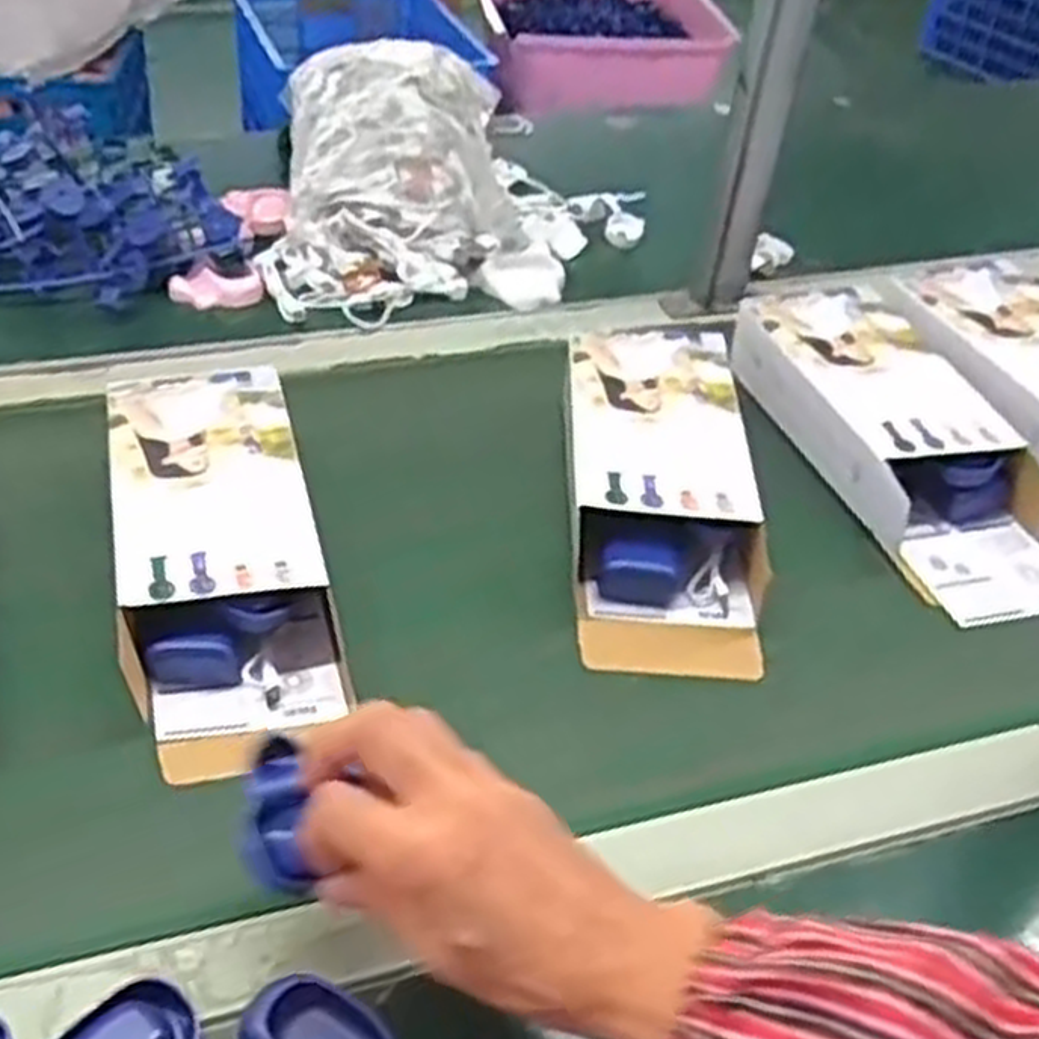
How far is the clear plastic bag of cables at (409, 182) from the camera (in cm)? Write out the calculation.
Edge pixels: (255, 263), (562, 263)
Actual size ≈ 23.9 cm
Size in pixels = 562 − 255 = 307 px
Focal length ≈ 1160 px
Depth = focal length × actual size / size in pixels = 1160 × 23.9 / 307 = 90.3 cm
